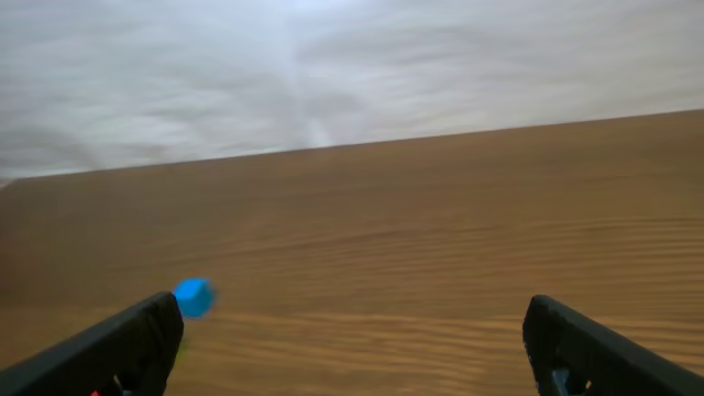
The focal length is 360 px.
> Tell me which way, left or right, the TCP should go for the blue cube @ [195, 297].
Horizontally, the blue cube @ [195, 297] is offset from the gripper to the left.
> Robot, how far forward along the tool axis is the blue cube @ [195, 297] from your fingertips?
Depth-wise, along the approach, the blue cube @ [195, 297] lies in front of the fingers by 0.188 meters.
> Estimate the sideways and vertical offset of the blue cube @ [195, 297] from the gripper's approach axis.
To line the gripper up with the blue cube @ [195, 297] in its own frame, it should move 0.155 meters to the left and 0.175 meters down.
